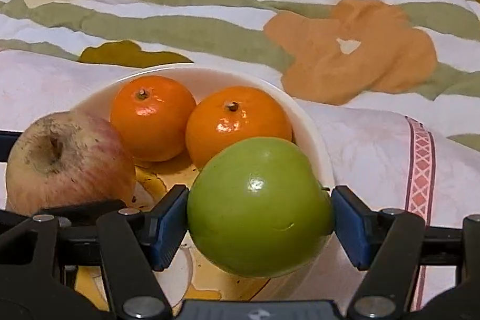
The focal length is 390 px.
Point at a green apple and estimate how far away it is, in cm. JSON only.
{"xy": [260, 205], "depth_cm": 11.3}
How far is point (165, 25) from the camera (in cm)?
68.8
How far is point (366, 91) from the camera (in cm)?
55.3
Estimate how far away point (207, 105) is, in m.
0.230
